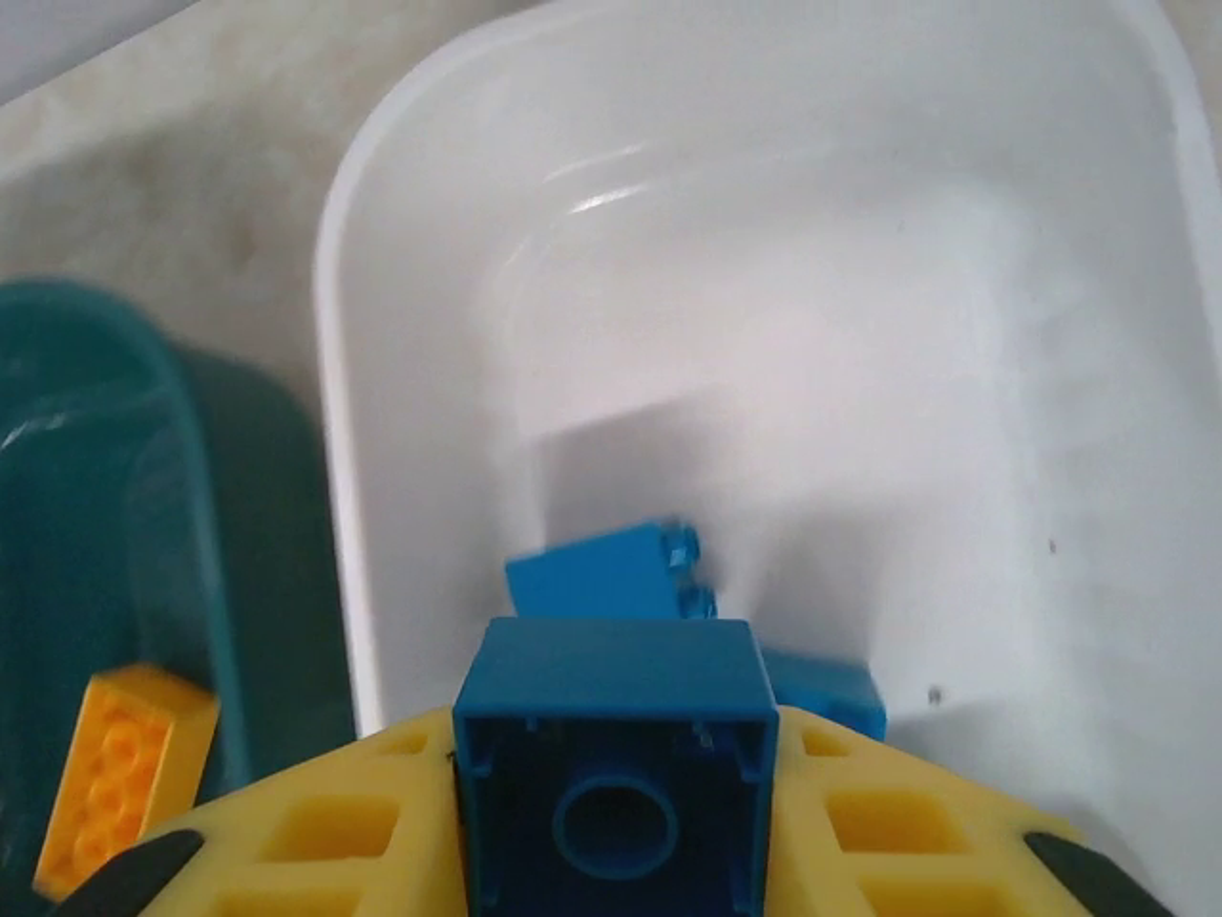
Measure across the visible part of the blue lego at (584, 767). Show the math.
Actual span ≈ 3.1 cm
Edge pixels: (457, 767), (774, 767)
Span in pixels = 774 - 457 = 317 px
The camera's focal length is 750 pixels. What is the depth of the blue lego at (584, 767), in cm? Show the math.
Depth = focal length × actual span / span in pixels = 750 × 3.1 / 317 = 7.3 cm
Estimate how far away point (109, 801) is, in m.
0.22
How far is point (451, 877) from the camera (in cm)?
7.3
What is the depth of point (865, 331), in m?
0.19
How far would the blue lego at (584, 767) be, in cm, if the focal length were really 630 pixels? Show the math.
Depth = focal length × actual span / span in pixels = 630 × 3.1 / 317 = 6.2 cm
